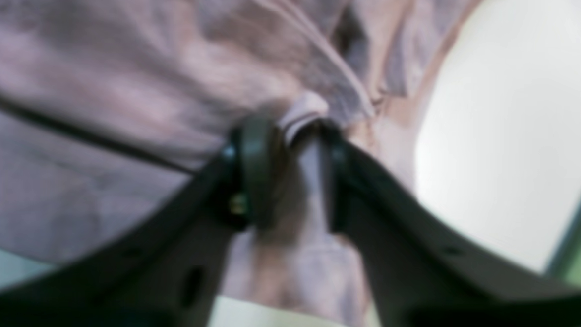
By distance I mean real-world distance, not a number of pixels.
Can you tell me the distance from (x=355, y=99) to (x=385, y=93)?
1.4cm

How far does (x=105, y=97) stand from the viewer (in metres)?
0.105

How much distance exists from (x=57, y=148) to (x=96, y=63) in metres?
0.038

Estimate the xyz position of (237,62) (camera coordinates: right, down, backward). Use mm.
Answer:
(-21, -40, -106)

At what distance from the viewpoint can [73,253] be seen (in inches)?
4.59

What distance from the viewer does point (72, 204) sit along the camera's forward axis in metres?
0.113

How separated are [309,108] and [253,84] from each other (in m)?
0.024

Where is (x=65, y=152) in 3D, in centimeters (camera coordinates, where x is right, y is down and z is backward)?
(-9.0, -0.4, -10.9)

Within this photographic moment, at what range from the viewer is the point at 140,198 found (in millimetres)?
117

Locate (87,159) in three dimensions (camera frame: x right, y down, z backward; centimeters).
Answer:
(-8.2, -0.2, -11.1)

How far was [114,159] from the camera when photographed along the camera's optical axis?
0.112 meters

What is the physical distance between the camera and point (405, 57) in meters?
0.112

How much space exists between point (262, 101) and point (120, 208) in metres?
0.076

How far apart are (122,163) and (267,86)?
0.067 m

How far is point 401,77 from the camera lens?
0.113m

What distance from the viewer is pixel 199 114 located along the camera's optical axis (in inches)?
4.33

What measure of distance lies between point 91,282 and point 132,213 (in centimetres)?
7.5

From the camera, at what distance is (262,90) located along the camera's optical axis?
109 millimetres
